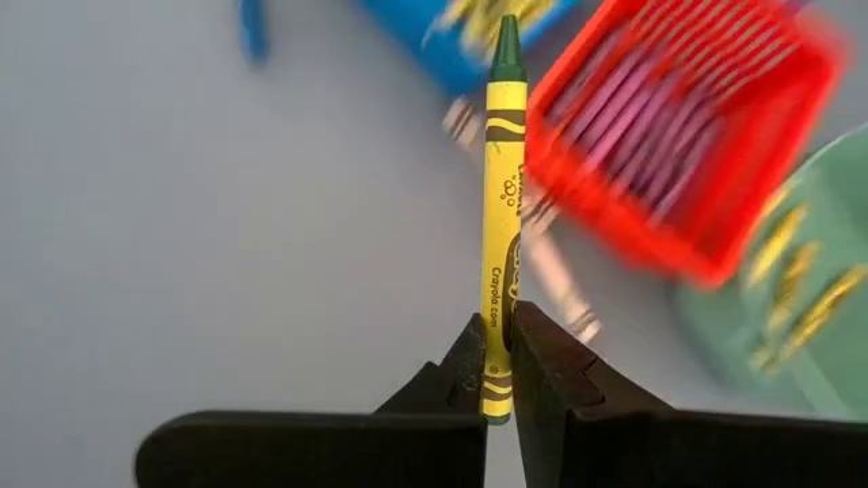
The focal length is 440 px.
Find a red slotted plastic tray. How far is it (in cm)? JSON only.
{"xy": [761, 54], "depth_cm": 23.5}
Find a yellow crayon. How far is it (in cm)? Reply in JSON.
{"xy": [507, 76], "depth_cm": 8.7}
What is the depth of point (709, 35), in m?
0.24
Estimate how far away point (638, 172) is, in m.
0.24
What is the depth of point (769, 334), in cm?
24.3
